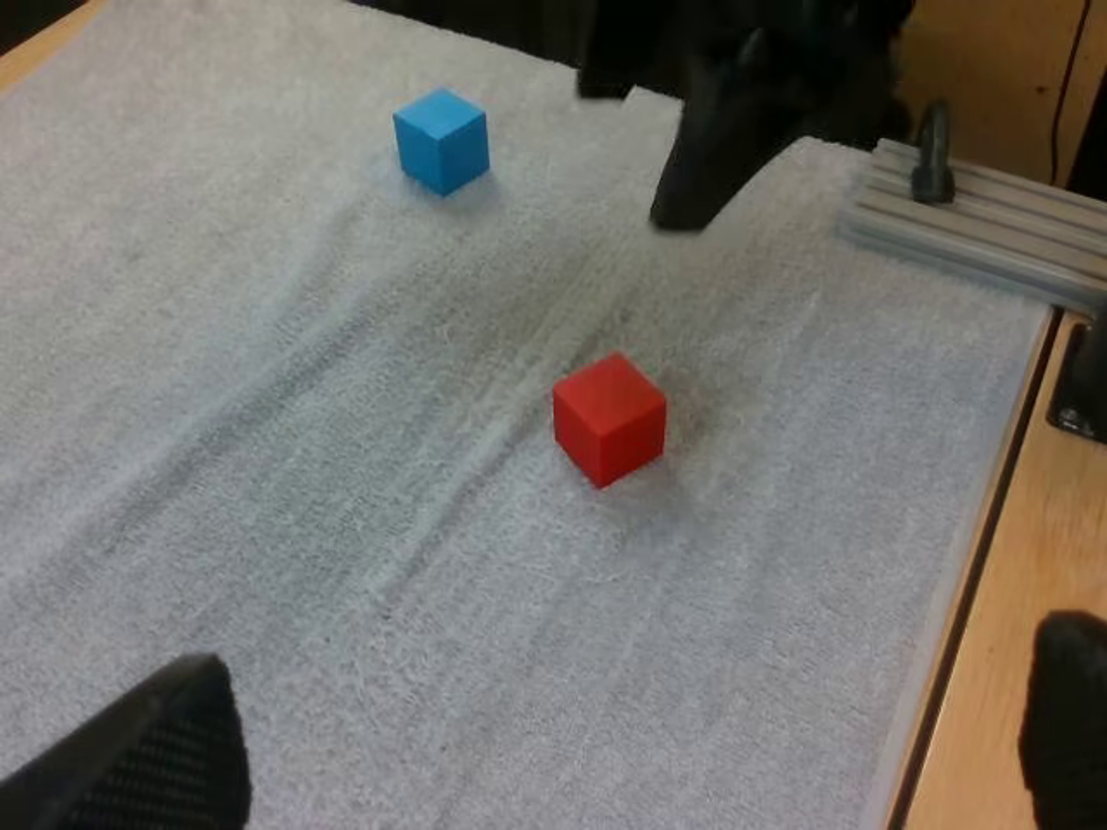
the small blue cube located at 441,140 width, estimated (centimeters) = 6.2
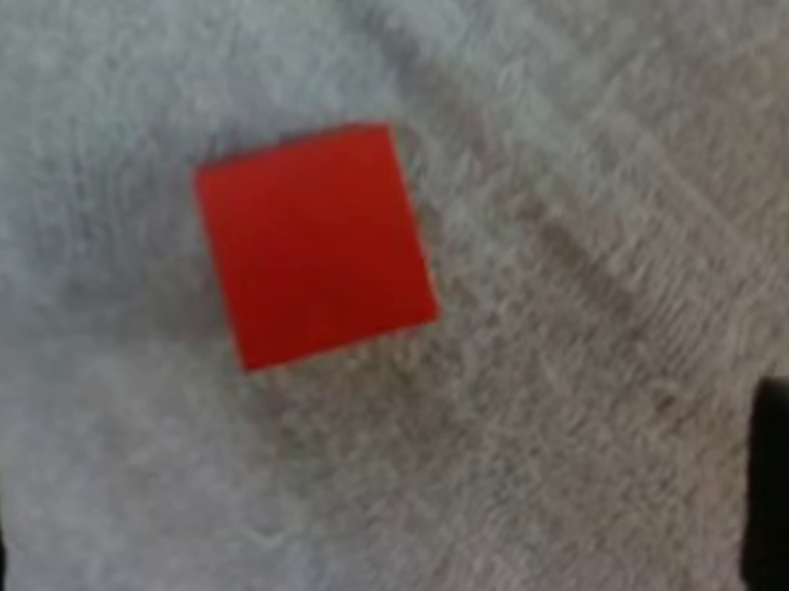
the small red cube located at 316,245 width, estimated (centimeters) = 4.0
